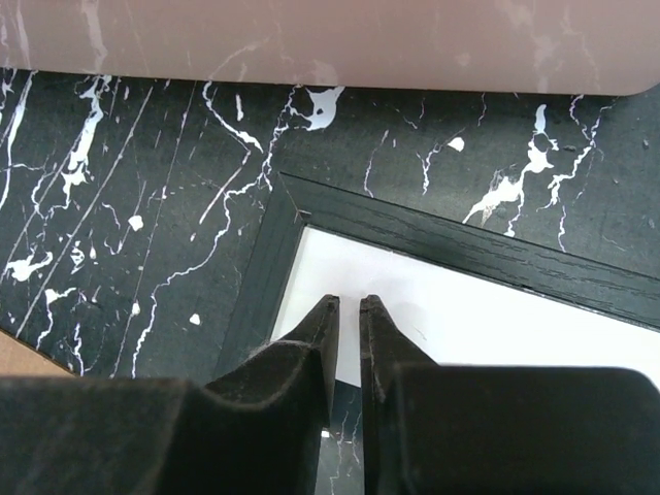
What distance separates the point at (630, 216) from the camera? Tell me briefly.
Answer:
Roughly 15.5 cm from the viewpoint.
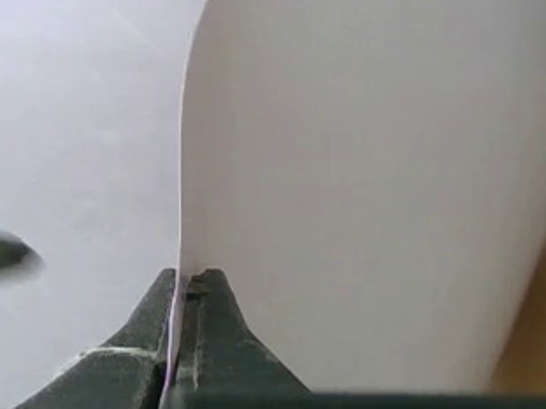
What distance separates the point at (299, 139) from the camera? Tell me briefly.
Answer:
Roughly 17.8 cm from the viewpoint.
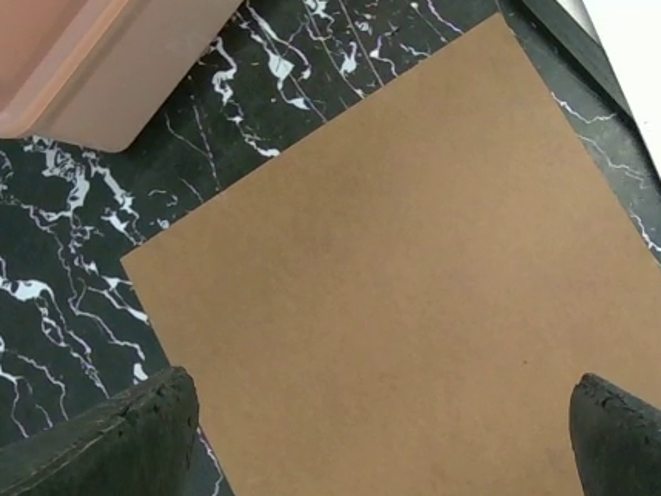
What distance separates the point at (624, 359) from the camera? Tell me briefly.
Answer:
Roughly 37.0 cm from the viewpoint.
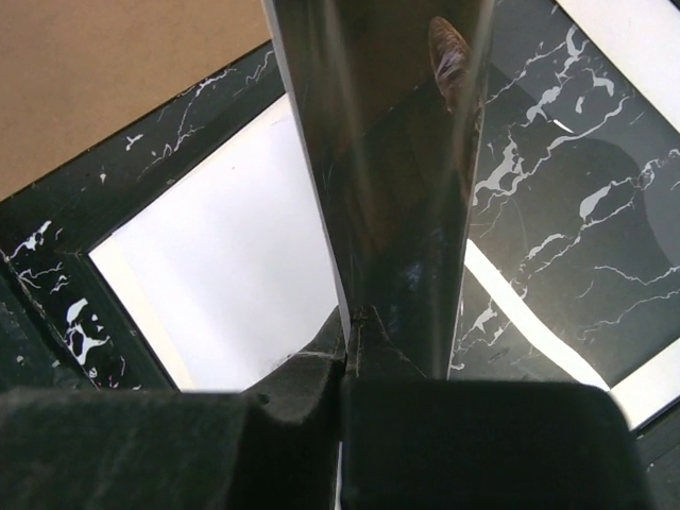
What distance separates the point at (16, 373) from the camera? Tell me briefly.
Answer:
Roughly 35.6 cm from the viewpoint.
